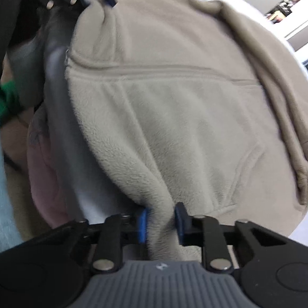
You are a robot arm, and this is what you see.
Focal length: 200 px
For the surface at 68,166 and the sleeve at 280,86, which is farther from the camera?
The sleeve at 280,86

For the white bed at 307,225 and the surface at 207,293, which is farther from the camera?
The white bed at 307,225

For the surface at 125,282 and the surface at 307,174, which is farther from the camera?
The surface at 307,174

For the surface at 269,6 and the surface at 273,162, which is farther from the camera?
The surface at 269,6

What's the depth of the surface at 186,22 in this frame?
28.1 cm

Between the white bed at 307,225 and the sleeve at 280,86, what's the distance?
28.7 cm

